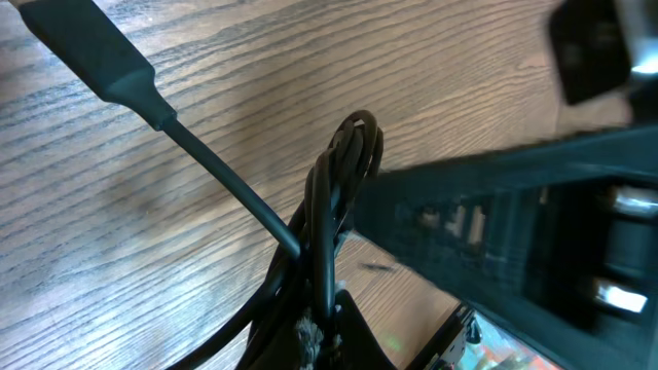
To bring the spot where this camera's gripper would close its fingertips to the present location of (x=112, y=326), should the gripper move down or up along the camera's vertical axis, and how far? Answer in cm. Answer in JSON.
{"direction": "down", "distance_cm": 4.8}

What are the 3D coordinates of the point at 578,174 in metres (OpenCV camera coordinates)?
(0.059, -0.003, 0.079)

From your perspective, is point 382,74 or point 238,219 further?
point 382,74

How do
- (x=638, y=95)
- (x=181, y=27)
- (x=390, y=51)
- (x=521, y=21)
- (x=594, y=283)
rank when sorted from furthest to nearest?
(x=521, y=21) > (x=390, y=51) > (x=181, y=27) > (x=638, y=95) > (x=594, y=283)

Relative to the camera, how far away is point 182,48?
0.599 feet

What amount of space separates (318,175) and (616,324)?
0.08 metres

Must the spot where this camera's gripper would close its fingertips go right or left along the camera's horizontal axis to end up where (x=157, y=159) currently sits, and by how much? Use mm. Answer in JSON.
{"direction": "left", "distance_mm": 96}

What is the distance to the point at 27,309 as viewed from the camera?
0.16 meters

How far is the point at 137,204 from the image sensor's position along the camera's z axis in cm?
18.5

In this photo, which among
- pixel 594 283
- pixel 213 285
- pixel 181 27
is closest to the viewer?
pixel 594 283

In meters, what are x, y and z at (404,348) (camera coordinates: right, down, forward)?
(0.104, 0.228, 0.463)

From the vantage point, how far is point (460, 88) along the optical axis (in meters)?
0.40

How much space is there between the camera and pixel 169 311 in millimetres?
213

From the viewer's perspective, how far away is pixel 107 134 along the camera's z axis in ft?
0.55

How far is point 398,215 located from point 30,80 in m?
0.17

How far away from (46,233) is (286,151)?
5.70 inches

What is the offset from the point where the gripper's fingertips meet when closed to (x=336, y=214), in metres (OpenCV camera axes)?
(0.003, -0.025, 0.004)

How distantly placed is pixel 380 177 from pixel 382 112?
23.1cm

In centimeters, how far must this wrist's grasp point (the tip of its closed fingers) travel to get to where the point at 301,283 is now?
1.0

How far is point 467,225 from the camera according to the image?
91 mm

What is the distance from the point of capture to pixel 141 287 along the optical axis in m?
0.20

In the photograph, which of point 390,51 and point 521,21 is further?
point 521,21

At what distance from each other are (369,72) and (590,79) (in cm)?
18.6

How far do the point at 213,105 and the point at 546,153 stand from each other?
0.18 metres

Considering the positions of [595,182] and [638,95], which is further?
[638,95]

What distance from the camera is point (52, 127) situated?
6.01 inches

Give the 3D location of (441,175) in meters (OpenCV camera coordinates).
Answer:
(0.030, -0.003, 0.090)
